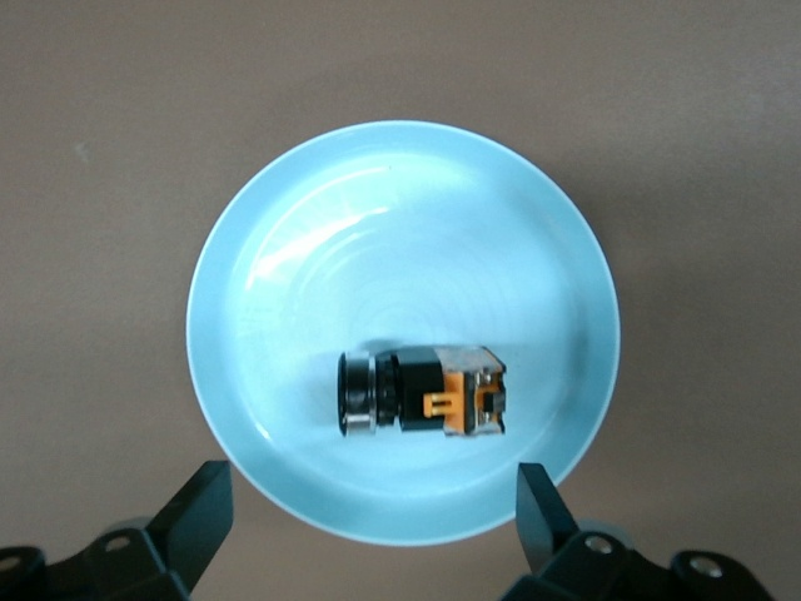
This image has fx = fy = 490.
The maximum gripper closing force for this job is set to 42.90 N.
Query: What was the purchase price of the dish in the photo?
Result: The photo cannot show its price.
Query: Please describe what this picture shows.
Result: A black and orange electrical switch component lies on a round light blue plate on a brown surface, with two black gripper fingers at the lower edge.
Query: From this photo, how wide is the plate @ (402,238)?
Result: About 0.18 metres.
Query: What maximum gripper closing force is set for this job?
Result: The maximum gripper closing force is set to 42.90 N.
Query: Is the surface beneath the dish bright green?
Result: No, it is brown.
